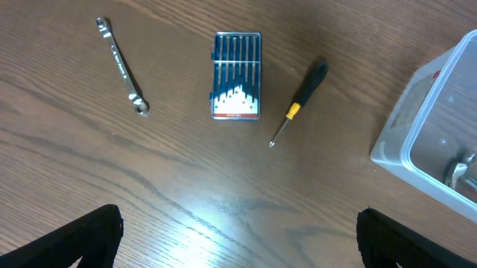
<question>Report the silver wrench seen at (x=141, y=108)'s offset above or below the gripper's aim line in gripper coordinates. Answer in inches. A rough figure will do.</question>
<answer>down: 2 inches</answer>
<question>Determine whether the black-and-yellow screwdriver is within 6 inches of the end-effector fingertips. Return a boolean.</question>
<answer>false</answer>
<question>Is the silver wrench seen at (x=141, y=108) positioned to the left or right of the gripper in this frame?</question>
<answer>left</answer>
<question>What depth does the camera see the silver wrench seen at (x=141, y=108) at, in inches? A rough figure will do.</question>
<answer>~14 inches</answer>
